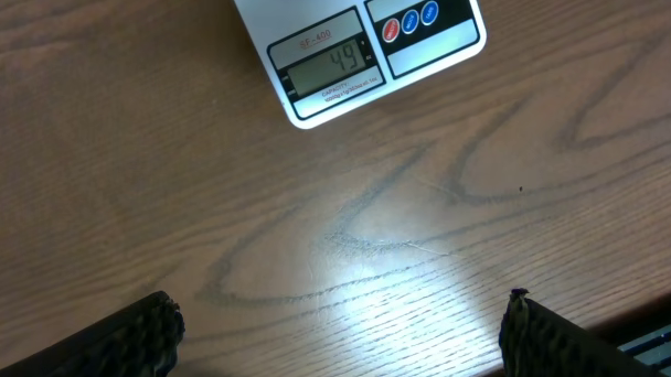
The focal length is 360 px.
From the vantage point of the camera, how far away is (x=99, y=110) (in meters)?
0.275

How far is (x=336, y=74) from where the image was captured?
0.826 feet

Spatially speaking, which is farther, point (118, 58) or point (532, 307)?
point (118, 58)

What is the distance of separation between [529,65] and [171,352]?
0.288 meters

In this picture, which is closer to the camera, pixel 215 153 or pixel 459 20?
pixel 459 20

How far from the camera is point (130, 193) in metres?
0.282

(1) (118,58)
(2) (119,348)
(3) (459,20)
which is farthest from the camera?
(1) (118,58)

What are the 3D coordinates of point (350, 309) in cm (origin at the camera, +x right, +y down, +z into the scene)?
(1.2, 9.9, 29.1)

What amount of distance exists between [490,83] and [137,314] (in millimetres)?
269

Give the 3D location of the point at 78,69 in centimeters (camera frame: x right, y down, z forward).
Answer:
(-19.2, -8.9, 27.1)

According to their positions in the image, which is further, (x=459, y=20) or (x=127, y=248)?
(x=127, y=248)

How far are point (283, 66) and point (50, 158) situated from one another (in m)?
0.197

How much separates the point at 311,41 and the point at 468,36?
0.109 m

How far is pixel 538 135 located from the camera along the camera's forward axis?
271 mm

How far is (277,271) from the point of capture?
28.8 cm

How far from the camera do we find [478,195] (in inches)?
10.93

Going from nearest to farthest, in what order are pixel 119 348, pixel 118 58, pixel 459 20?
pixel 119 348 < pixel 459 20 < pixel 118 58

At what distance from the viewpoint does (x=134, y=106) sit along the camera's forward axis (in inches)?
10.79

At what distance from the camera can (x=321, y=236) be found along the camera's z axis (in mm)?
284

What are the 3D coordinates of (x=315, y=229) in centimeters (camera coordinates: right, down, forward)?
(-1.6, 3.3, 28.3)

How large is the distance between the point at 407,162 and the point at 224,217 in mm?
149

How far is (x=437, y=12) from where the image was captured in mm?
244

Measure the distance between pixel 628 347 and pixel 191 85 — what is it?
15.86 inches
